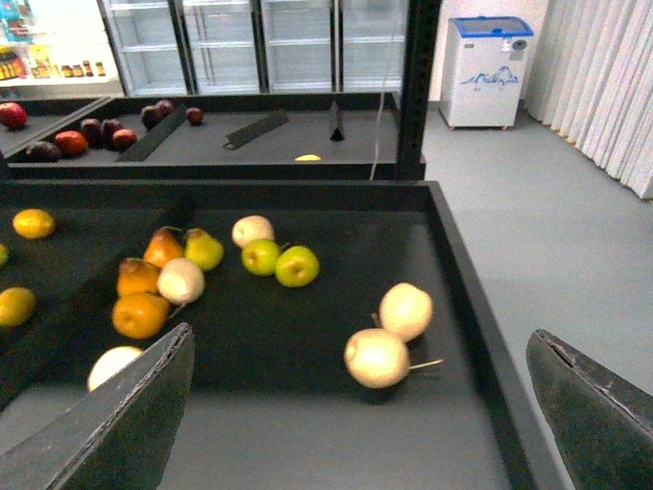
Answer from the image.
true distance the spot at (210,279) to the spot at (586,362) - 753 millimetres
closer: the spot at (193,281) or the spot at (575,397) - the spot at (575,397)
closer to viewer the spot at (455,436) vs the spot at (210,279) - the spot at (455,436)
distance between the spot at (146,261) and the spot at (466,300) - 571 millimetres
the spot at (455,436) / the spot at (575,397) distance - 460 millimetres
